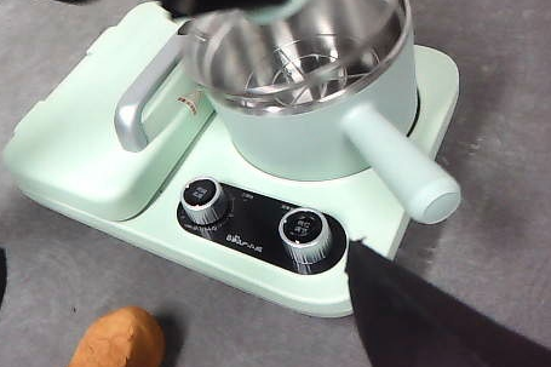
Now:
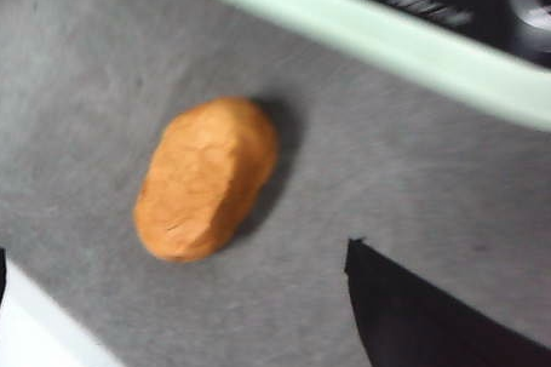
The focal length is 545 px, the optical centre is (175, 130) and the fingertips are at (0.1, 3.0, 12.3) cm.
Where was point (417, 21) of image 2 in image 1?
[239, 251]
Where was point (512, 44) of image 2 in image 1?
[286, 260]
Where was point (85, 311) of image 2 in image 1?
out of view
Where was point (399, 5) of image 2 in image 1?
[229, 243]
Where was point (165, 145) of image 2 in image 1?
[86, 339]
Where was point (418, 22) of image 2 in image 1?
[240, 252]
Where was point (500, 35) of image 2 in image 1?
[280, 257]
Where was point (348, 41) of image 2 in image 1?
[205, 266]
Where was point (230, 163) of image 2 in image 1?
[129, 346]
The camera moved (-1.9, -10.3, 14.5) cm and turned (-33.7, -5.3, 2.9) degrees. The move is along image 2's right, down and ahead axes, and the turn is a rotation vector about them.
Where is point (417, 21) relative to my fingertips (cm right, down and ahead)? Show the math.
In image 1: (239, 251)
Lens distortion: small
Corrected for the turn = (239, 251) rotated by (33.7, 5.3, -2.9) degrees = (295, -87)
Shift in x = 295 - 417 = -122 px
Pixels from centre = 295 - 175 = 120 px
Depth = (focal length · move right - pixels from centre · move ahead) / shift = (545 · (-1.9) - 120 · 14.5) / (-122) = (-1035.5 - 1740) / (-122) = -2775.5 / (-122) = 22.8 cm
Right of the camera = (x - centre x) · depth / focal length = (417 - 175) · 22.8 / 545 = 10.1 cm
Down from the camera = (y - centre y) · depth / focal length = (21 - 130) · 22.8 / 545 = -4.6 cm
From the fingertips = (right, down, depth) - fingertips = (10.1, -4.6, 22.8) - (0.1, 3.0, 12.3) = (10.0, -7.6, 10.5) cm
If I closed now, would that point be between the fingertips? no
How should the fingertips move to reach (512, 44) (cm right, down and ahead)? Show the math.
In image 1: (286, 260)
Lens distortion: small
Corrected for the turn = (286, 260) rotated by (33.7, 5.3, -2.9) degrees = (345, -80)
Shift in x = 345 - 512 = -167 px
Pixels from centre = 345 - 175 = 170 px
Depth = (focal length · move right - pixels from centre · move ahead) / shift = (545 · (-1.9) - 170 · 14.5) / (-167) = (-1035.5 - 2465) / (-167) = -3500.5 / (-167) = 21.0 cm
Right of the camera = (x - centre x) · depth / focal length = (512 - 175) · 21.0 / 545 = 13.0 cm
Down from the camera = (y - centre y) · depth / focal length = (44 - 130) · 21.0 / 545 = -3.3 cm
From the fingertips = (right, down, depth) - fingertips = (13.0, -3.3, 21.0) - (0.1, 3.0, 12.3) = (12.9, -6.3, 8.7) cm
If I closed now, would that point be between the fingertips? no
